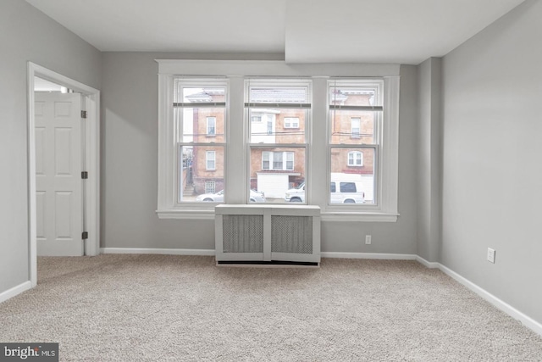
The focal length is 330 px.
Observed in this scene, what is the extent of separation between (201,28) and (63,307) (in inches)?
113

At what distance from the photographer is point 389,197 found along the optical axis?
4.18 meters

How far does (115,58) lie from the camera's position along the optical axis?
416 cm

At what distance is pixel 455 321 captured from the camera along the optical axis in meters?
2.50

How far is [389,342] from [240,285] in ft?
4.89

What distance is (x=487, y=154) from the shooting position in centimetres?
297

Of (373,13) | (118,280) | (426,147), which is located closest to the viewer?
(373,13)

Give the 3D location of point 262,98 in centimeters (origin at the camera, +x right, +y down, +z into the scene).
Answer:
(-10, -104, 423)

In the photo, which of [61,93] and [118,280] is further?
[61,93]

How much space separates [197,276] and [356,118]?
8.85 ft

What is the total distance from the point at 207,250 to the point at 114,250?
119cm

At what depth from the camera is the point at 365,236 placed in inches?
166

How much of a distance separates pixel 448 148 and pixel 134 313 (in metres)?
3.45

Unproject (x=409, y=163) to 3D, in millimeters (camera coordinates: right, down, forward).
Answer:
(1725, -222, 4152)

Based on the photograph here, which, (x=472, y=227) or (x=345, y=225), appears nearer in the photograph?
(x=472, y=227)

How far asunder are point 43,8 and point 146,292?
277 centimetres

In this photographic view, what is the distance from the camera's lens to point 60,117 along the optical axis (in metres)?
4.03

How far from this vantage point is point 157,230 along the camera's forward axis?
4.27 meters

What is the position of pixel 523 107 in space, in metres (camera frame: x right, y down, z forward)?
(1.93, -0.56, 2.55)

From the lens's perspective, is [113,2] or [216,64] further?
[216,64]

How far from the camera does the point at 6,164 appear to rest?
2768 mm

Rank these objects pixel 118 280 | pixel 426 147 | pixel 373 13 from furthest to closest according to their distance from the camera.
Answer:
pixel 426 147
pixel 118 280
pixel 373 13

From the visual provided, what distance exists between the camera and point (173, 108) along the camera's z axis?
4.20 metres
